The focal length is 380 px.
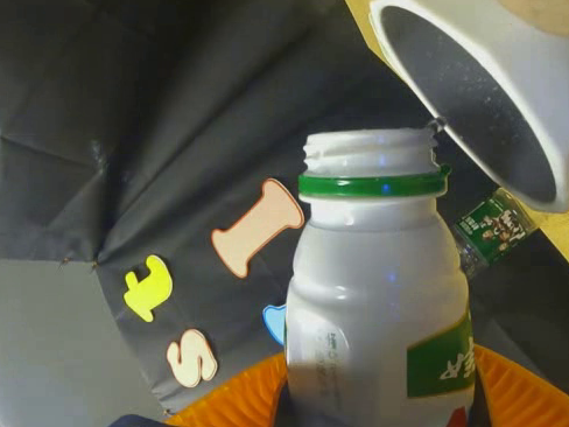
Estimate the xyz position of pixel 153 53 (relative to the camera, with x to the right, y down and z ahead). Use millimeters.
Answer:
(-337, -415, 797)

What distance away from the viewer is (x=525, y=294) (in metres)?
0.654

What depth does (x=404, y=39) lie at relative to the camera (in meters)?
0.113

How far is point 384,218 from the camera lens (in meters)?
0.086

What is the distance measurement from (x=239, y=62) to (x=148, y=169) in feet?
1.575

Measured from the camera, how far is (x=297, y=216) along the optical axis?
100.0 cm

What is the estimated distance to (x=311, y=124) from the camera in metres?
1.019

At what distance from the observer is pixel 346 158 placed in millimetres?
88

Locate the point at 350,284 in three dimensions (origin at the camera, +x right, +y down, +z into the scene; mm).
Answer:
(15, 19, 87)

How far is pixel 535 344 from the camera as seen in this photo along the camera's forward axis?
62.3 cm

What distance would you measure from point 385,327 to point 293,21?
995mm

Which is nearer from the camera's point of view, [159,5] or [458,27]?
[458,27]

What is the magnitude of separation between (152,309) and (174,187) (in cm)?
50.4

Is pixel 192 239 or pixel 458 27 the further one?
pixel 192 239

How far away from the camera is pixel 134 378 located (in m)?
1.339

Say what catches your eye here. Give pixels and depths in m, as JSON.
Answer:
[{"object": "uncapped white plastic bottle", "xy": [381, 322], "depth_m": 0.083}]

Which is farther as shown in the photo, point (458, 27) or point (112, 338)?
point (112, 338)

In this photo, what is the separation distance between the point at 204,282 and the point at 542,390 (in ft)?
3.694
